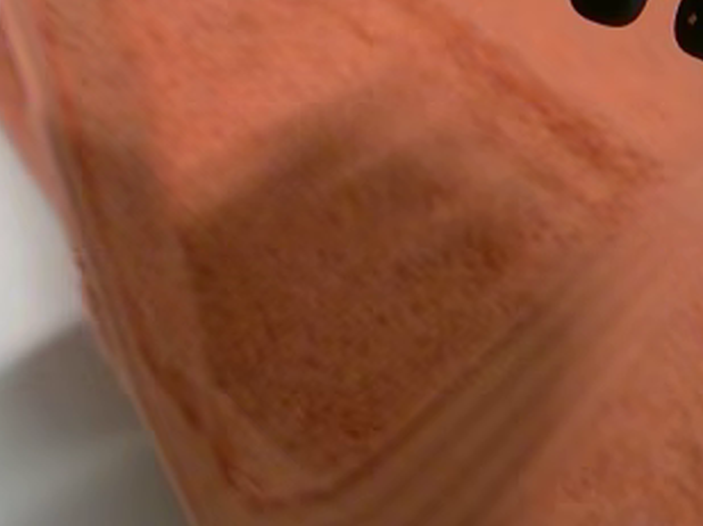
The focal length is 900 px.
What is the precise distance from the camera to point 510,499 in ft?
0.57

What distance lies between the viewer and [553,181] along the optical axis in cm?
24.0

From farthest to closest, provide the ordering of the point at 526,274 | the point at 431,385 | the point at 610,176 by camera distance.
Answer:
the point at 610,176
the point at 526,274
the point at 431,385

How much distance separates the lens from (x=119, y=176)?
19.7 cm

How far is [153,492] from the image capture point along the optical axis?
15.8 cm

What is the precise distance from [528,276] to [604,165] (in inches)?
2.30

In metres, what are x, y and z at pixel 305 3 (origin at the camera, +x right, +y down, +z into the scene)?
(-0.013, -0.075, 0.255)

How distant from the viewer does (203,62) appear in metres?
0.22

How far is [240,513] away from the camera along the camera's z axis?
0.525 ft

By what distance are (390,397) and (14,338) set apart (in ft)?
0.24

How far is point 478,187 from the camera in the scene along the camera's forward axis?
0.748 ft

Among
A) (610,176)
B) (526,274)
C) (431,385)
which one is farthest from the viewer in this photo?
(610,176)

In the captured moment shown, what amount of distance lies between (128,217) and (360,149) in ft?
0.20

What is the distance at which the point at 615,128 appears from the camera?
0.882 ft

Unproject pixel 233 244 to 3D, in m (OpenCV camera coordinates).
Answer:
(-0.025, -0.004, 0.190)

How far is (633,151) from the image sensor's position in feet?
0.87

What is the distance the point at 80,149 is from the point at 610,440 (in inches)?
5.19

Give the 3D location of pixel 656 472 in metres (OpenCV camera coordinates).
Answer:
(0.066, 0.045, 0.197)

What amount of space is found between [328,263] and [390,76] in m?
0.07

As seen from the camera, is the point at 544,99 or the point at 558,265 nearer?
the point at 558,265

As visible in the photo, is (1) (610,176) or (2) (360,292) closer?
(2) (360,292)

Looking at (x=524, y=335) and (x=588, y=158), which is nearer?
(x=524, y=335)

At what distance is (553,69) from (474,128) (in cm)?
5.3
